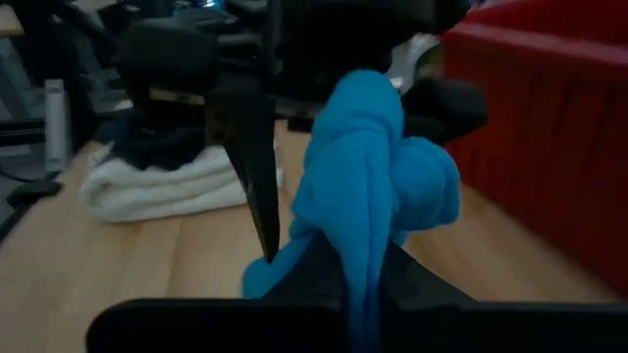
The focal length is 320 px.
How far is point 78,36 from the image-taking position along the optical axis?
1.618 feet

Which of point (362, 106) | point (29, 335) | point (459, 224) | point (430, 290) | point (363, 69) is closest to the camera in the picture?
point (430, 290)

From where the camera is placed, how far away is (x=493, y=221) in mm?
380

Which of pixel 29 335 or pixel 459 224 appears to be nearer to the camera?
pixel 29 335

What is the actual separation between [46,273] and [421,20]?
0.41 metres

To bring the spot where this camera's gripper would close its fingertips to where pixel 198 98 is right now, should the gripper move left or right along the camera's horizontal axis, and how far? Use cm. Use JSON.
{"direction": "left", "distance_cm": 6.8}

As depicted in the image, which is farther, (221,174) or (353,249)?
(221,174)

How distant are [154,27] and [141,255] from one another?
28.5cm

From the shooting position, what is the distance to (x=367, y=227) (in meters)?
0.08

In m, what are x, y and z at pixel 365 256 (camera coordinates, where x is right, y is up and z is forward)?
(0.012, -0.019, 0.078)

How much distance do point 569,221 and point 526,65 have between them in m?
0.16

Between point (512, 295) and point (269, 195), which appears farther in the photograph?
point (512, 295)

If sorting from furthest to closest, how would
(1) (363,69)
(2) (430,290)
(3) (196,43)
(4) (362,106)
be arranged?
(1) (363,69), (3) (196,43), (4) (362,106), (2) (430,290)

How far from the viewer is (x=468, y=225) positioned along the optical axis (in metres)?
0.38

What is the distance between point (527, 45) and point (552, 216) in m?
0.17

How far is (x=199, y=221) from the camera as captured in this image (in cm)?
39.0

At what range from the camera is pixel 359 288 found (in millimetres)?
74

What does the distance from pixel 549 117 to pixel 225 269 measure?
34.2 centimetres

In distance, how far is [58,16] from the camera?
46.9 cm

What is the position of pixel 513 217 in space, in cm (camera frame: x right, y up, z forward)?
(24.0, -4.7, 38.2)

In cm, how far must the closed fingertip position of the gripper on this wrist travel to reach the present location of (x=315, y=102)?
9.0

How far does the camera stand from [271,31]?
0.17 meters

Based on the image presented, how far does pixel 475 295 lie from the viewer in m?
0.30

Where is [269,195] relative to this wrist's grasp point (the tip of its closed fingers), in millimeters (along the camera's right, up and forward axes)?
(-32, 10, 41)

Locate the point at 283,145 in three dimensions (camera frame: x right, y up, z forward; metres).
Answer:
(-0.055, 0.055, 0.542)

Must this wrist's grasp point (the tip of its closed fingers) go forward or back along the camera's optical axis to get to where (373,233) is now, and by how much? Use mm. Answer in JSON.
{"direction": "back", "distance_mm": 27}

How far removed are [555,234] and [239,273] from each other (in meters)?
0.33
